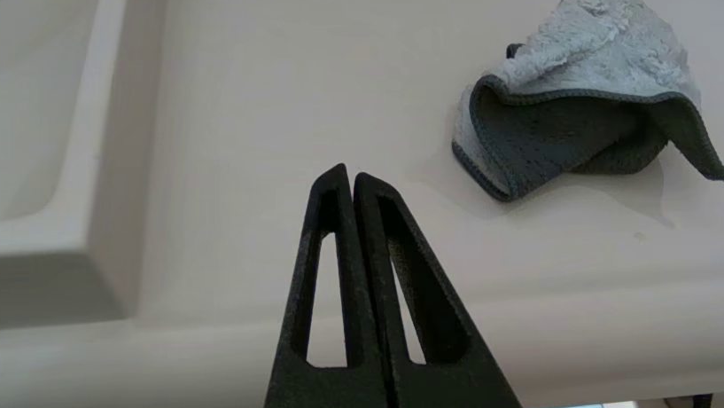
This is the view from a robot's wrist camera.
> Quick sanity check: the towel near (587, 98) more than 540 millimetres out from the camera? Write 1 for yes and 0 for no. It may not be in the frame, in which case answer "NOT_FOUND".
0
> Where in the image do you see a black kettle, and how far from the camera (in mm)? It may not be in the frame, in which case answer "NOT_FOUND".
NOT_FOUND
